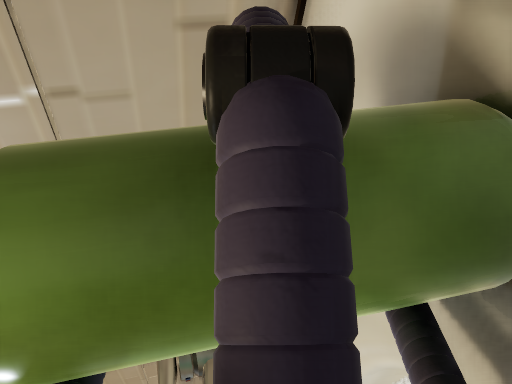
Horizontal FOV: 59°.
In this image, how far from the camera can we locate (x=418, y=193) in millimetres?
96

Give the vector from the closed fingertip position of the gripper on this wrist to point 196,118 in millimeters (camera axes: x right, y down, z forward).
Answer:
(-38, -61, 159)

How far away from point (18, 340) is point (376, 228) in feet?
0.234

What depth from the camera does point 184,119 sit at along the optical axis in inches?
11.32

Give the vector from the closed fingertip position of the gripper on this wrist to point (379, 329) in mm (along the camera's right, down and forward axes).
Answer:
(56, 49, 73)

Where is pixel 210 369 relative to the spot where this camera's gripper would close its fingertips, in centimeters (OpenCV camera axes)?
(-4.6, 16.6, 32.2)

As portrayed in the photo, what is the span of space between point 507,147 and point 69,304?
0.326 ft

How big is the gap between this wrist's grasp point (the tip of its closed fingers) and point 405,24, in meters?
0.090

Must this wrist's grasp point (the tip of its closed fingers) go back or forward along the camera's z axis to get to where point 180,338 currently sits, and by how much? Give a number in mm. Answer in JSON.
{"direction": "back", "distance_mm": 39}

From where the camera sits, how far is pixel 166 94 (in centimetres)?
26.7

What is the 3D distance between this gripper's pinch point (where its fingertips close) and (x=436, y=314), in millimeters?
76

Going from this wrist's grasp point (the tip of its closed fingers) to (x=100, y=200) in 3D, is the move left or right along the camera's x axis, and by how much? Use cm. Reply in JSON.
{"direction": "left", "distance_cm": 2.9}

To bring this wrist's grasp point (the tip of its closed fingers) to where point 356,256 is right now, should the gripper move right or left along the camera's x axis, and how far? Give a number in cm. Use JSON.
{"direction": "right", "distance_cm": 2.1}

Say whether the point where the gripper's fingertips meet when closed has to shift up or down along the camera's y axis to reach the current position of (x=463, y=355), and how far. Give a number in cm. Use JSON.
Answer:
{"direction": "down", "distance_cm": 4.0}

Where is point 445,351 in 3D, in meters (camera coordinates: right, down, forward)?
(0.053, 0.045, 0.125)

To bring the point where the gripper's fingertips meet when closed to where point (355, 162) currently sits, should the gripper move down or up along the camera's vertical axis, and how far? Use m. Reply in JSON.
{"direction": "up", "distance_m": 0.020}

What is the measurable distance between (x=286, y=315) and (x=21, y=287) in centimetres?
6.0

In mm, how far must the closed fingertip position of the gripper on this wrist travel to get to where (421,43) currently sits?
83

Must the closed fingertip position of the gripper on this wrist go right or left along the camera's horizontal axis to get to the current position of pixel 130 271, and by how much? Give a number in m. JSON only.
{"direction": "left", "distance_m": 0.023}

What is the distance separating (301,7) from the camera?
23.5 centimetres
